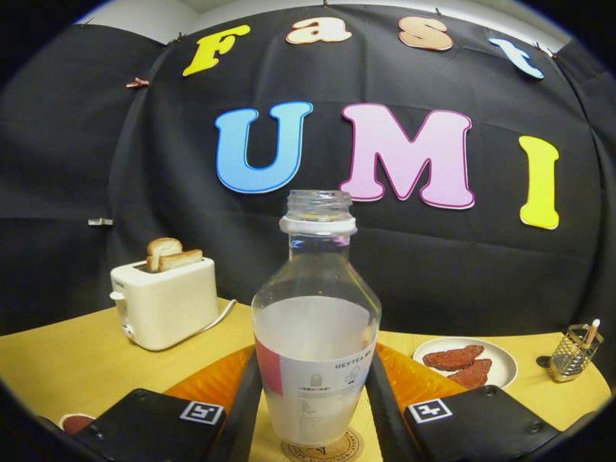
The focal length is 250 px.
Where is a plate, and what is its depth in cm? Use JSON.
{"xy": [504, 367], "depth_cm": 29.1}
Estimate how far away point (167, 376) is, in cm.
28.7
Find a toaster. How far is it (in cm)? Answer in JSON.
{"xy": [164, 304], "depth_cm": 36.4}
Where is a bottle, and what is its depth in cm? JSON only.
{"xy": [316, 325], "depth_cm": 9.3}
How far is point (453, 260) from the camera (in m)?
0.547
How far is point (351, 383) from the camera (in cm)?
10.0
